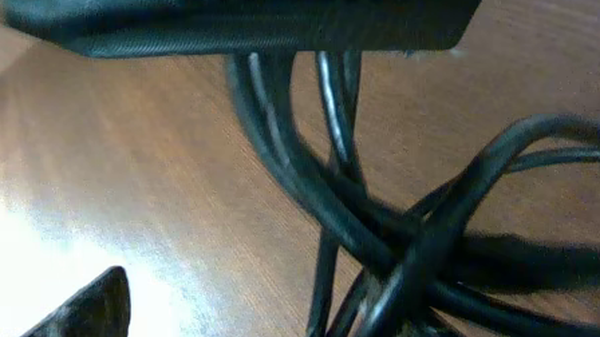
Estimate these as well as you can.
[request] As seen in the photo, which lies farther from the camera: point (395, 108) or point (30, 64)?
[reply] point (30, 64)
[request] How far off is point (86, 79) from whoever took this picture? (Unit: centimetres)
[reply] 51.3
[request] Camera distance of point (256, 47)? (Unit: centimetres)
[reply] 7.5
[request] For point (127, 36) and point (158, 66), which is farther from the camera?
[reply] point (158, 66)
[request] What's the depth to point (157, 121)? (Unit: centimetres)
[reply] 40.1
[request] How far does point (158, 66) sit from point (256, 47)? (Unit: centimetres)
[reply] 41.9
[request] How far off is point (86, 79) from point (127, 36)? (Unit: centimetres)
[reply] 51.8
